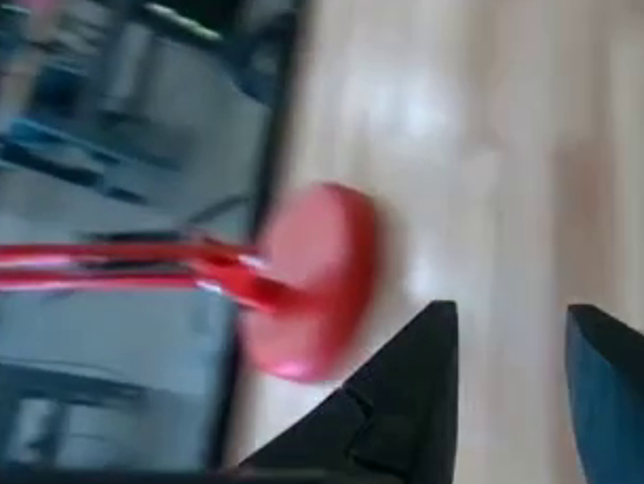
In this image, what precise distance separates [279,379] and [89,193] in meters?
3.715

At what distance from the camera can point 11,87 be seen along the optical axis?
3900 mm

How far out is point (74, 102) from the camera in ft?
13.054

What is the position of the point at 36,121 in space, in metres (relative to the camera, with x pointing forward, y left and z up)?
(3.937, 1.488, 0.645)

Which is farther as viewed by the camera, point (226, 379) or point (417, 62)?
point (226, 379)

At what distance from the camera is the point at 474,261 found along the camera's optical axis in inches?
16.00

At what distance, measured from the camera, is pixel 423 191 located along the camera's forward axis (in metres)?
0.471

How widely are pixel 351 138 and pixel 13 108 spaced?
3.748 meters

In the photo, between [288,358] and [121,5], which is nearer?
[288,358]

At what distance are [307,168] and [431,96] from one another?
167 millimetres

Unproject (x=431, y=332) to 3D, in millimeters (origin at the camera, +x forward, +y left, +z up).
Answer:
(94, -15, -13)

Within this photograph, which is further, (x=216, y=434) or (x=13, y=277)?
(x=216, y=434)

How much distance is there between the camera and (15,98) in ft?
12.826

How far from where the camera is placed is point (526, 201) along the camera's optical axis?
38.4 cm

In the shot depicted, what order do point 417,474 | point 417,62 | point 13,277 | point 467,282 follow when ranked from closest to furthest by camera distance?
point 417,474 < point 467,282 < point 13,277 < point 417,62

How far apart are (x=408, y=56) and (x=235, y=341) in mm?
288

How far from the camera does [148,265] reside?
48.5cm

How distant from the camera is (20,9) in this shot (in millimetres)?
3890

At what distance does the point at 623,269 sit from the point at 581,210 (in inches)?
1.81

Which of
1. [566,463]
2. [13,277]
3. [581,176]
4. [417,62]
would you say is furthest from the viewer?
[417,62]

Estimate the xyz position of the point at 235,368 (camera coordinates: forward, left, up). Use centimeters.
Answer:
(61.0, 7.1, -10.8)

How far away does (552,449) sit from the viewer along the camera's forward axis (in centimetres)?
31.8

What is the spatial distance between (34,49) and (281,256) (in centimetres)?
383.1
